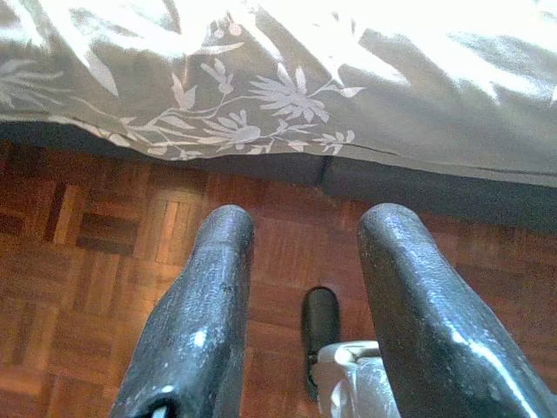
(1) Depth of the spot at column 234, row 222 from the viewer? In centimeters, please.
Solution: 9.2
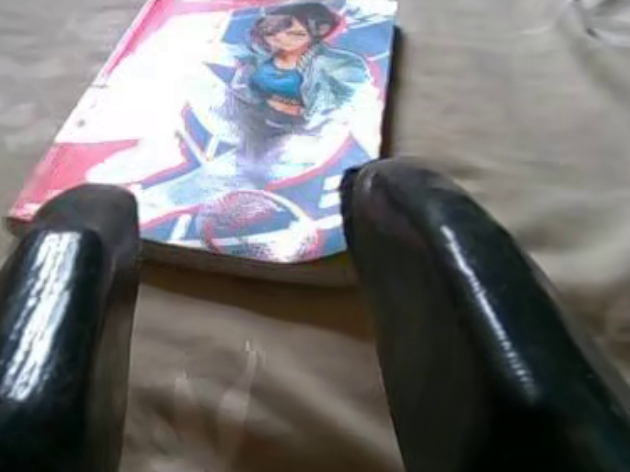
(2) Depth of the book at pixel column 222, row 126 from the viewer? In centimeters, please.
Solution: 30.8
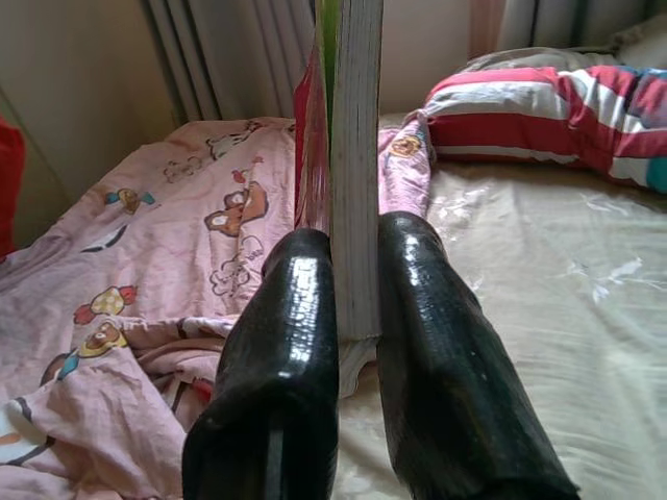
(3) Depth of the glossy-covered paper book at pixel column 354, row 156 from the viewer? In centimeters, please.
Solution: 7.6
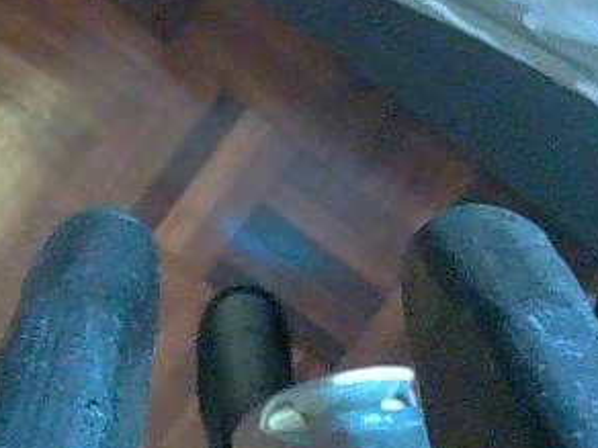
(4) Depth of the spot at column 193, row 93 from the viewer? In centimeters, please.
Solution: 63.9
